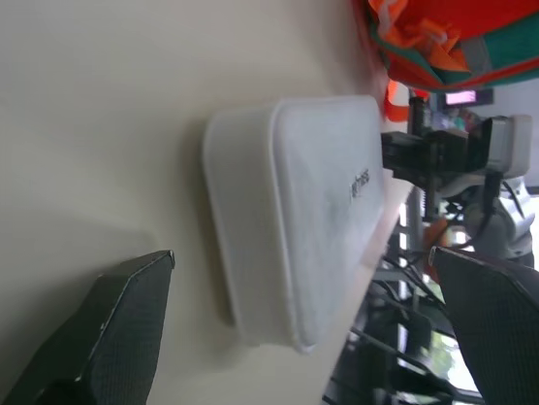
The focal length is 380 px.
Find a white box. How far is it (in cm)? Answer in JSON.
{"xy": [293, 167], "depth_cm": 11.0}
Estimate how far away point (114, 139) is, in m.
0.095
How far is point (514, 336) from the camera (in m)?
0.068
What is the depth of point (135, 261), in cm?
8.3
